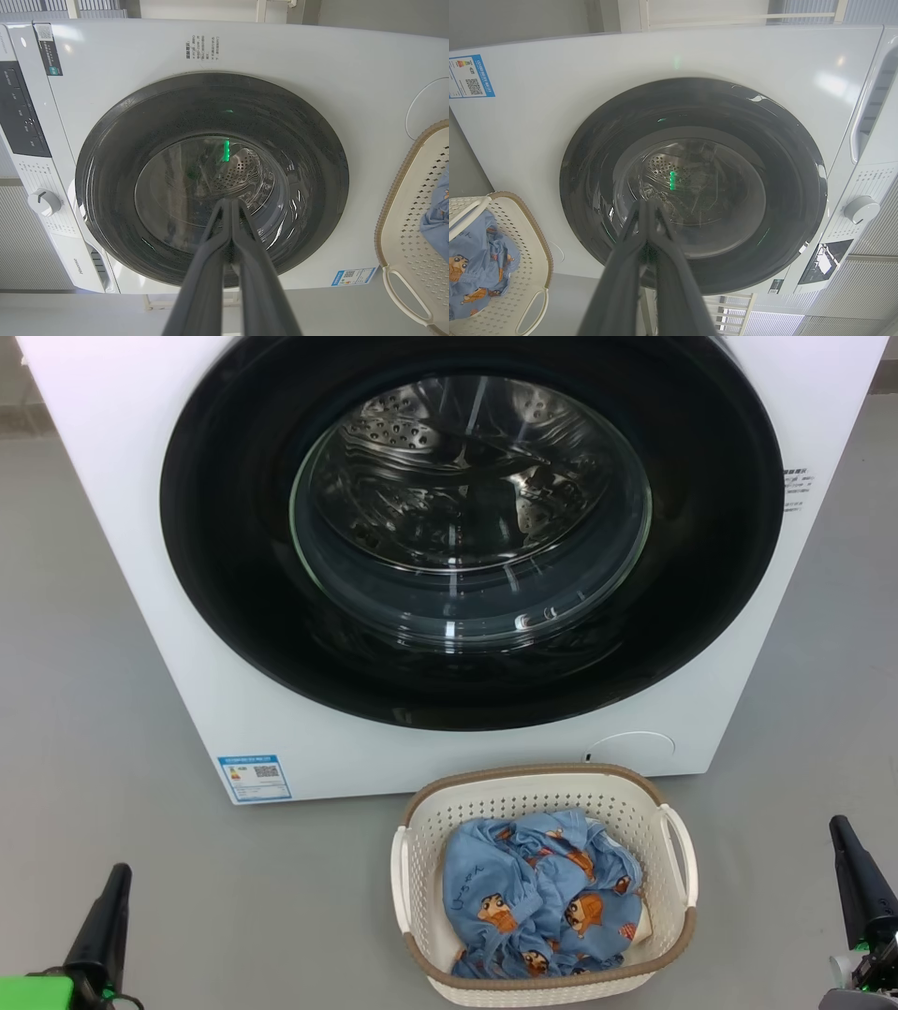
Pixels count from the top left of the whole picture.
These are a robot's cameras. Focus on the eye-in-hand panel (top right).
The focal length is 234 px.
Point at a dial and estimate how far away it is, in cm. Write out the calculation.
Location: (861, 209)
Endpoints: (850, 220), (873, 199)
Size in pixels = sqrt((873 - 850)^2 + (220 - 199)^2) = 31 px
Real size: about 4.9 cm
Depth = focal length * real size / size in pixels = 234 * 4.9 / 31 = 37.0 cm
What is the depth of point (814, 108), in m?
0.317
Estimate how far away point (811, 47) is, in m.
0.282
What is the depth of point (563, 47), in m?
0.326
